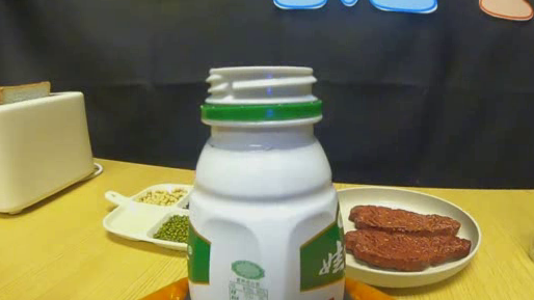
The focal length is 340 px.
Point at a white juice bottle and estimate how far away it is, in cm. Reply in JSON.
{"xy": [265, 240], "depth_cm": 9.3}
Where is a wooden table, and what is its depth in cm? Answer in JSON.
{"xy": [35, 261], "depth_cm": 30.3}
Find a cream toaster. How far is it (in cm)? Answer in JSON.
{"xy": [23, 150], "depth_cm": 42.0}
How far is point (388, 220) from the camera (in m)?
0.334
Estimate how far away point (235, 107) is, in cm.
9.5
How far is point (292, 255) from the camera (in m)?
0.095
